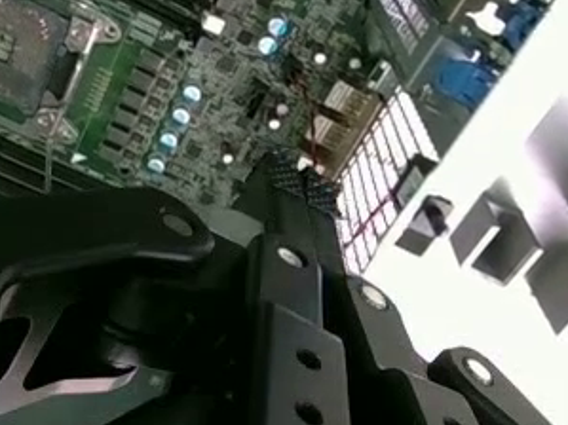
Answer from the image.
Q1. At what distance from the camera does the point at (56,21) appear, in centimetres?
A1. Roughly 33.4 cm from the viewpoint.

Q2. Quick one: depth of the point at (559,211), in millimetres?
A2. The camera is 410 mm from the point at (559,211).

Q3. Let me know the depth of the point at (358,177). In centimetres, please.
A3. 30.7 cm or so.

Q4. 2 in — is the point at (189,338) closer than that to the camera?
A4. no

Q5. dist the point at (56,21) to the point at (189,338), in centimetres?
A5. I'd say 26.3 cm.

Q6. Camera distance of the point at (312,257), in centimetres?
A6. Roughly 12.5 cm from the viewpoint.

